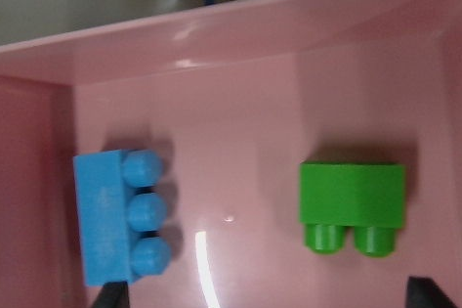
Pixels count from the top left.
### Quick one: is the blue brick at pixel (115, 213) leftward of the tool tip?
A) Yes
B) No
A

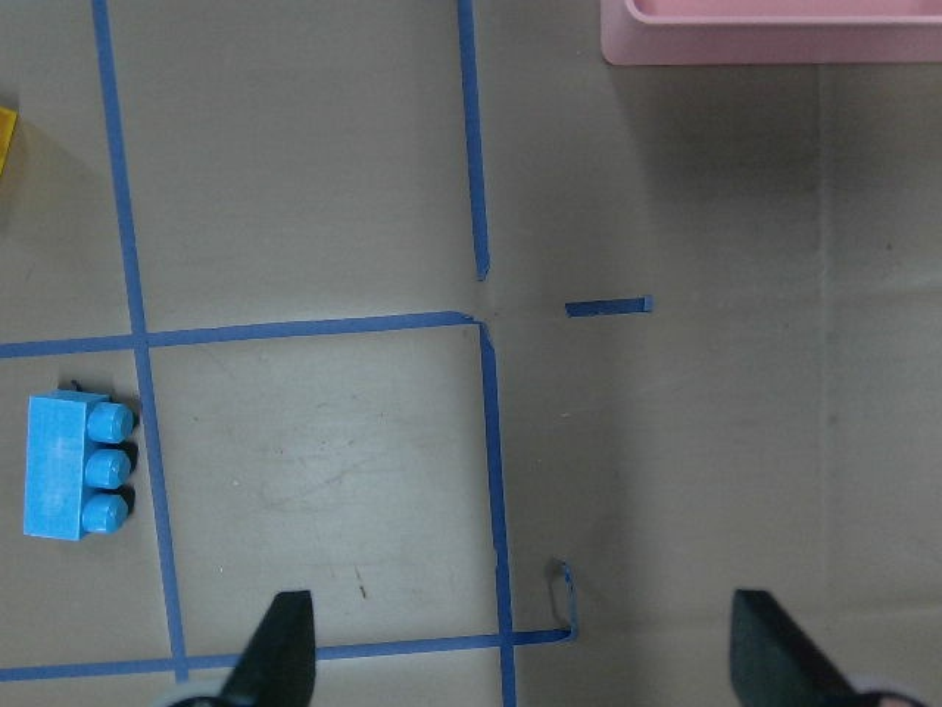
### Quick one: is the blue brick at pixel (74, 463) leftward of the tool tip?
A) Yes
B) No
A

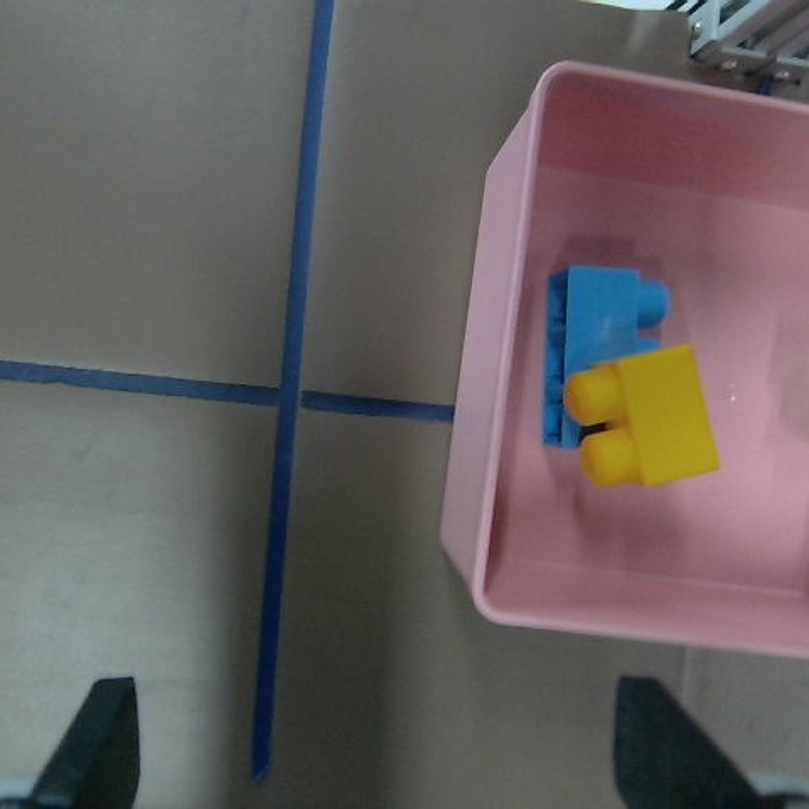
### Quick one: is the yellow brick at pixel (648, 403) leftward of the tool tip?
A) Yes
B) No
B

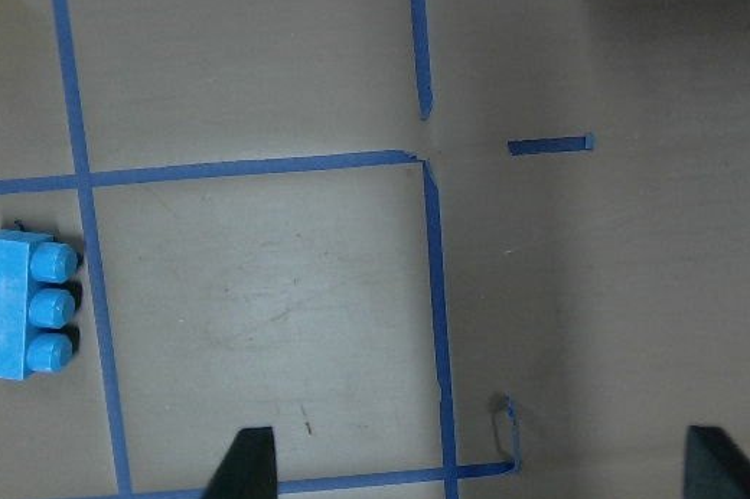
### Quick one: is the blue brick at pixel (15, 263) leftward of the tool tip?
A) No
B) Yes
B

